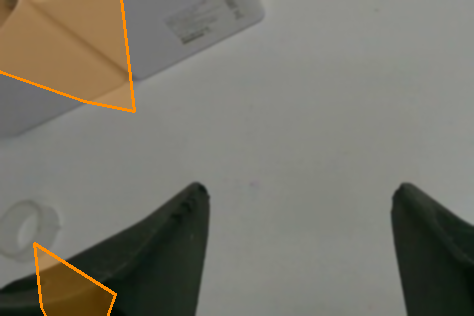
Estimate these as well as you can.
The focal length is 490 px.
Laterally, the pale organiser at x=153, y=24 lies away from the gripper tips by 125 millimetres to the left.
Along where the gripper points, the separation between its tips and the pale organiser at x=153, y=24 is 253 millimetres.
